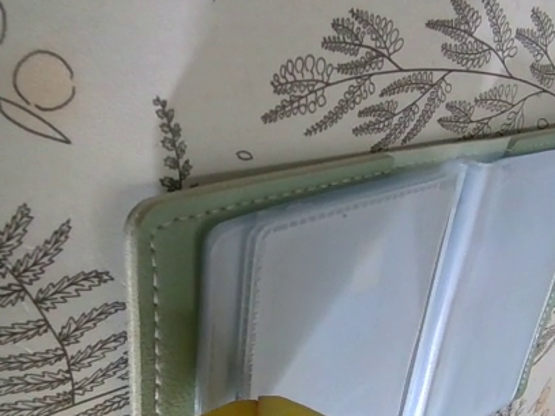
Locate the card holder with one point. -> 361,264
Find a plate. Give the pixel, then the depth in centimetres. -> I can't see the plate here.
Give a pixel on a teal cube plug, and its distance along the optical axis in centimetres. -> I don't see any teal cube plug in this image.
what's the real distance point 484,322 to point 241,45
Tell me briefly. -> Somewhere around 11.5 centimeters.
